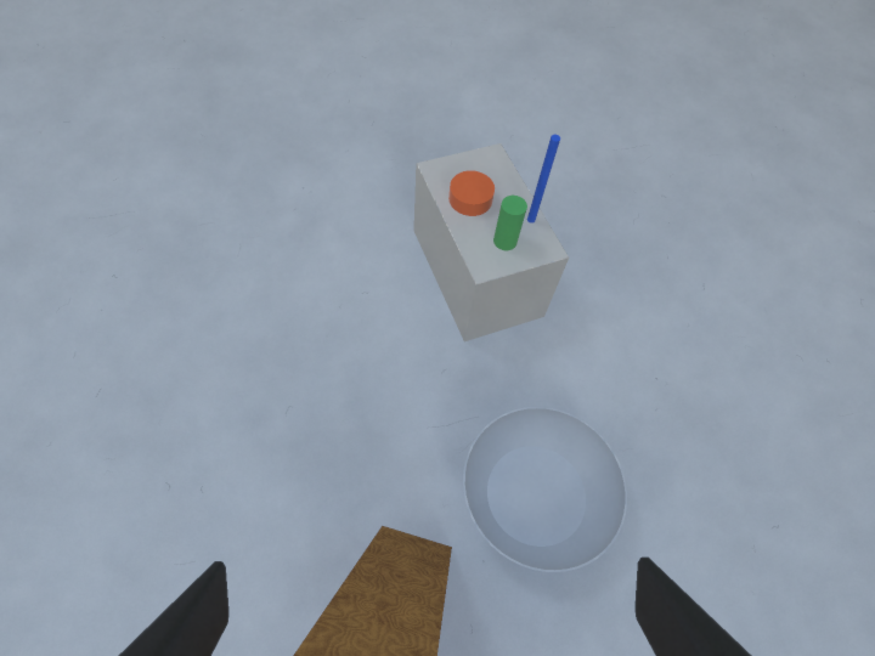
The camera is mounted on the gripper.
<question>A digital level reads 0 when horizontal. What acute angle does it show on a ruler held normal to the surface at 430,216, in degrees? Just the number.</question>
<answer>0</answer>
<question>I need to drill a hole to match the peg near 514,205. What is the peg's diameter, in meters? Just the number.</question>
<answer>0.015</answer>
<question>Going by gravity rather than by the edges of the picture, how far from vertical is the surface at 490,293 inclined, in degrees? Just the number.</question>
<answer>0</answer>
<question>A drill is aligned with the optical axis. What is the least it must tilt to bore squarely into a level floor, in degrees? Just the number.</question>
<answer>30</answer>
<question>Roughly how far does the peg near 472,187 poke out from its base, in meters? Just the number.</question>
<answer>0.011</answer>
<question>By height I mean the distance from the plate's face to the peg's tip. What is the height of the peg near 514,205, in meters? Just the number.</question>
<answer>0.034</answer>
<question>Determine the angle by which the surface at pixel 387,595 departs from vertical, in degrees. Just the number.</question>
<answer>24</answer>
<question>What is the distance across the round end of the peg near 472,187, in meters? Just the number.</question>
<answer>0.029</answer>
